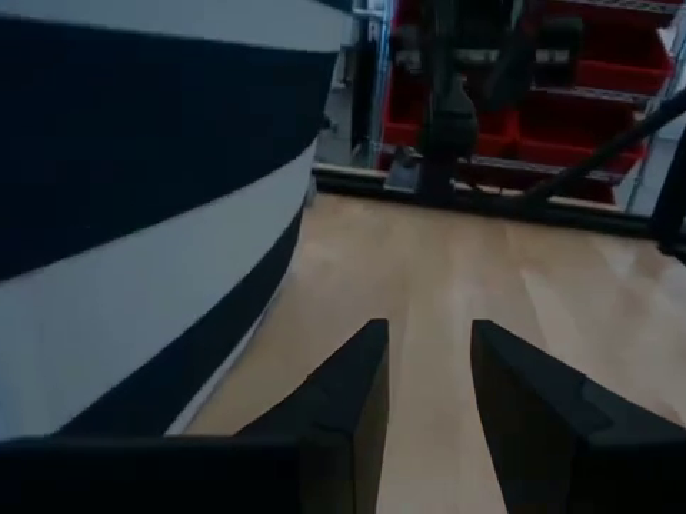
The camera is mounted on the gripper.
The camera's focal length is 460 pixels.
(1) depth check: the surface at [3, 107] vs the surface at [155, 179], which is farther
Solution: the surface at [155, 179]
(2) Which is further off, the surface at [602, 74] or the surface at [263, 227]?
Solution: the surface at [602, 74]
(3) Compute the depth of the surface at [112, 421] in camera coordinates.
Solution: approximately 20.0cm
(4) does the camera sit more than 100cm from the surface at [648, 66]
Solution: yes
(5) Q: distance between the surface at [155, 179] and the surface at [648, 66]?
Solution: approximately 231.1cm
(6) Checking: how far is the surface at [555, 170] from my camera right now?
Solution: approximately 185.8cm
